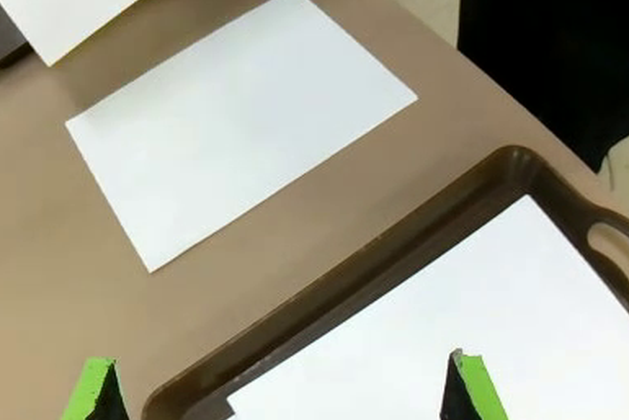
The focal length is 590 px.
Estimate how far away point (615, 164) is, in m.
1.452
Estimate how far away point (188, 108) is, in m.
0.579
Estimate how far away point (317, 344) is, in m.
0.443
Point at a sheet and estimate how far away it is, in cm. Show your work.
Position in the image: (196, 141)
Endpoints: (106, 198), (356, 44)
Apparent span = sqrt((356 - 106)**2 + (198 - 44)**2) = 294 px
Actual span ~ 29.3 cm
Depth = focal length * actual span / apparent span = 590 * 29.3 / 294 = 58.8 cm
